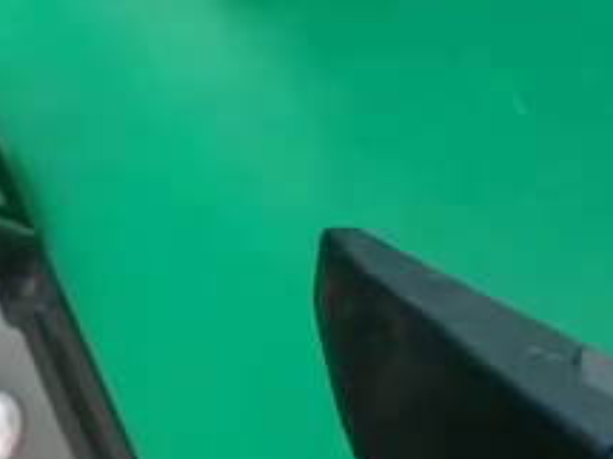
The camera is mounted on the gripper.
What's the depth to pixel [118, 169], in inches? 13.3 in
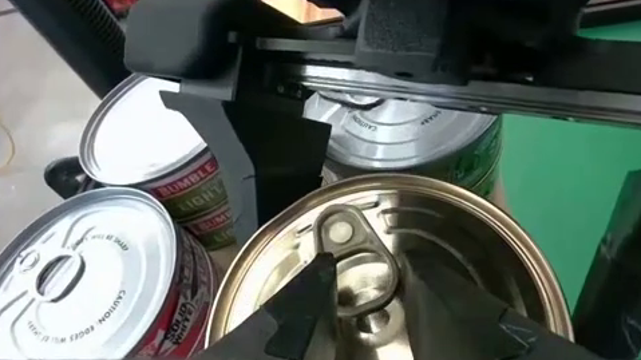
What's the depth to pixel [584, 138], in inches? 13.4 in
